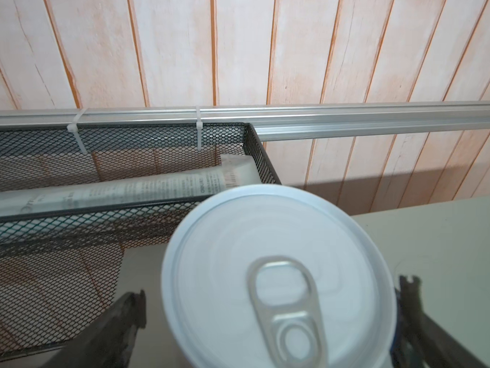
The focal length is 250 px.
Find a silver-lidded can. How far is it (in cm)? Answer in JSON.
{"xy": [279, 299], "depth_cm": 7.5}
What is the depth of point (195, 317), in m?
0.067
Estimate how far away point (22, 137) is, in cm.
20.6
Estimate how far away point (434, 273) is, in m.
0.158
